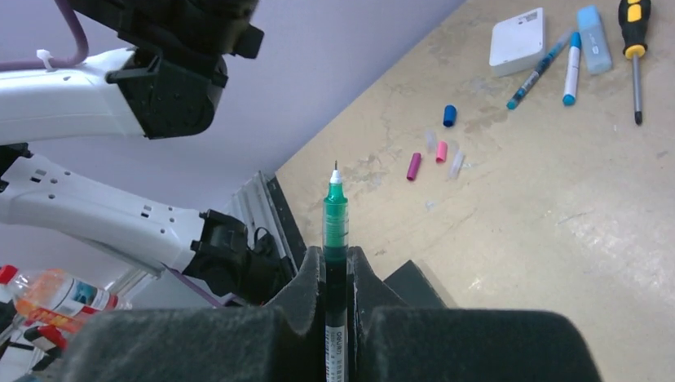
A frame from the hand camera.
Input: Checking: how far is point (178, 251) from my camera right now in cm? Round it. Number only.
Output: 41
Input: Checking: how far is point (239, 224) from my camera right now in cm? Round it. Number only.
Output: 48
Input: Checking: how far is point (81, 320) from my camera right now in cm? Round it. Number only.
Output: 69
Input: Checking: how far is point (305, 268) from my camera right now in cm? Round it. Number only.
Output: 11
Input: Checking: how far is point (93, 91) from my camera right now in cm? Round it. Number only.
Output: 27
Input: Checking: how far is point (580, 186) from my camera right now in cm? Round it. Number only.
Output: 35
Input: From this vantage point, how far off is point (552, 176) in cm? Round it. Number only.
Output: 38
